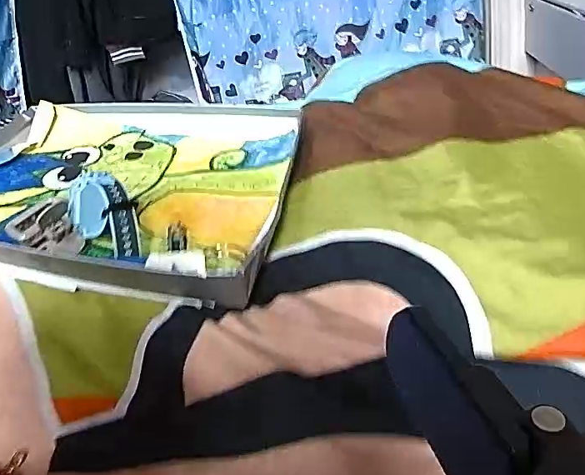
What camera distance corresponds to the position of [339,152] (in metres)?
0.489

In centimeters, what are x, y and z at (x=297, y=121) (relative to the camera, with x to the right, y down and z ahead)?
(0.7, -12.0, 52.7)

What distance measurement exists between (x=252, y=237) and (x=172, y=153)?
0.168m

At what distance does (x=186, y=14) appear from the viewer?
980mm

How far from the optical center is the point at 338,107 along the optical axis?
0.570 m

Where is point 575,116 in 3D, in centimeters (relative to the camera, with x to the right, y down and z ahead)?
(31.9, -11.6, 49.3)

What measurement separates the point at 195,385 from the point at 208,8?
866 mm

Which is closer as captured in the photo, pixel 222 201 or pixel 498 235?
pixel 498 235

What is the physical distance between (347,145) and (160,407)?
0.986 feet

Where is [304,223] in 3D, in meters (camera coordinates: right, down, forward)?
(0.010, -0.011, 0.430)

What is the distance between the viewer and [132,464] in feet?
1.013

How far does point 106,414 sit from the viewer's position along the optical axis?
0.324 metres

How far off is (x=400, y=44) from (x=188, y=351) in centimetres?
82.4

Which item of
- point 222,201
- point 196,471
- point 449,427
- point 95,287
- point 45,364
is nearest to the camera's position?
point 449,427

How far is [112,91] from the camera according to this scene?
47.09 inches

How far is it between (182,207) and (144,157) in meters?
0.106

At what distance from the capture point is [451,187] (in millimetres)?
429

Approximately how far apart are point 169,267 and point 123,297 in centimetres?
6.1

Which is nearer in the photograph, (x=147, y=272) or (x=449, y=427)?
(x=449, y=427)

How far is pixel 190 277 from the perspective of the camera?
34.2cm

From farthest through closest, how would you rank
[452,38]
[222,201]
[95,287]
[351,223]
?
[452,38] → [222,201] → [351,223] → [95,287]

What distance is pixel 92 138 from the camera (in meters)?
0.560

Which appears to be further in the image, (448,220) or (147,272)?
(448,220)
